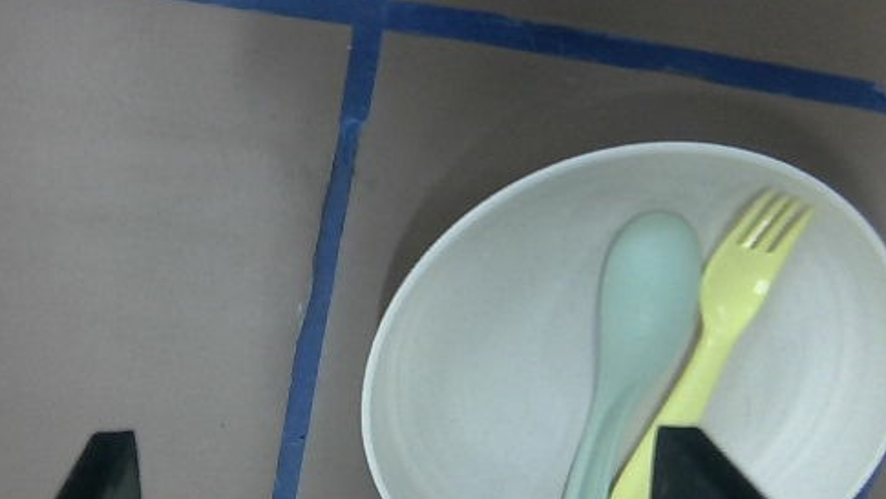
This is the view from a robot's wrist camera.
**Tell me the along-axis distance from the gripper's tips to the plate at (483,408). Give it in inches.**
about 6.8 in

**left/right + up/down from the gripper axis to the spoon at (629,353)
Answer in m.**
0.096 m right, 0.037 m down

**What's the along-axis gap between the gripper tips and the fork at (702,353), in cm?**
about 15.6 cm

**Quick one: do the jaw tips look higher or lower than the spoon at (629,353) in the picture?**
lower

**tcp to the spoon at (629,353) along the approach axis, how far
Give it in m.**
about 0.157 m

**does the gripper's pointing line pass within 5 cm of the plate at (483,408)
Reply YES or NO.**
NO

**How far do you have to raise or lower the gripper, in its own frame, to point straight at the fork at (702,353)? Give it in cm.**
3.6 cm down

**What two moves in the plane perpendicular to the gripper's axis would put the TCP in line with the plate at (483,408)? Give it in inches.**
1.8 in right, 2.6 in down

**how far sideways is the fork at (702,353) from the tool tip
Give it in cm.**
12.2 cm right

